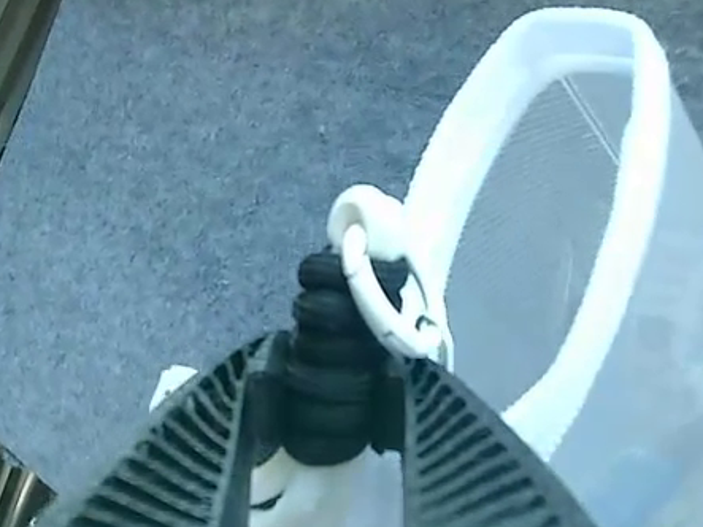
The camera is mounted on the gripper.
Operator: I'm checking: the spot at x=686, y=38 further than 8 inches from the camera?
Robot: yes
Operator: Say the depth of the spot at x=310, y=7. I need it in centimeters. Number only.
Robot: 43
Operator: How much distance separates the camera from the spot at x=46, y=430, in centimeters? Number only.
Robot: 50
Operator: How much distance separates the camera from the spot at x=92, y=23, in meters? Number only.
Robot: 0.55
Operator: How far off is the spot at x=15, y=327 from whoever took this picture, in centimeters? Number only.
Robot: 53
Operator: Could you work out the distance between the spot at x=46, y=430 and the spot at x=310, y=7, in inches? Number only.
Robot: 13
